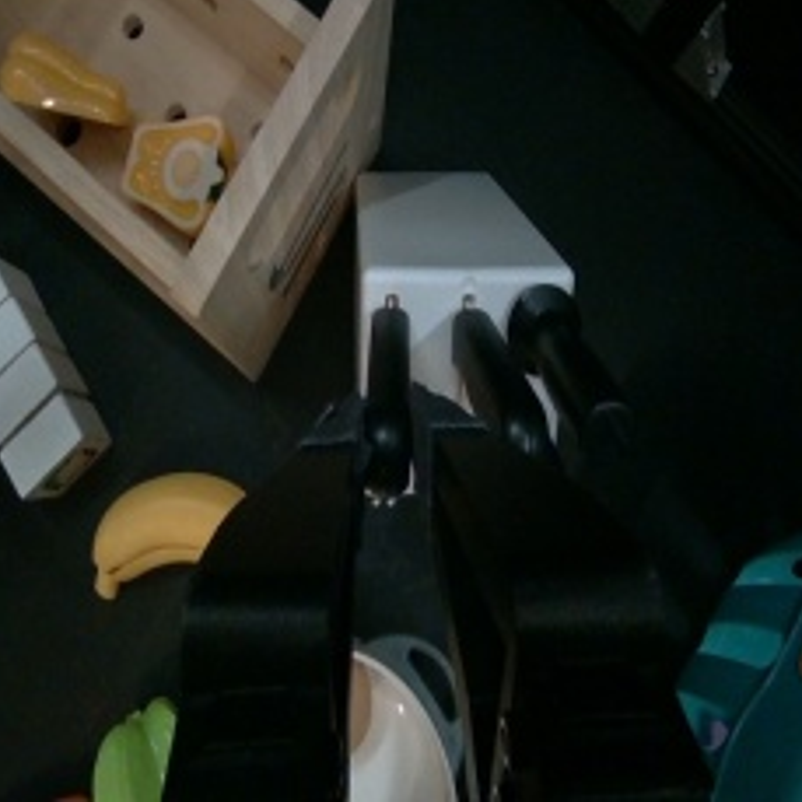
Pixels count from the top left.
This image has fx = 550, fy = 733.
length estimate for the banana at pixel column 173, row 516	7.5 centimeters.
real distance the wooden crate at pixel column 152, row 1 to the banana at pixel column 173, row 516	21.2 centimeters.
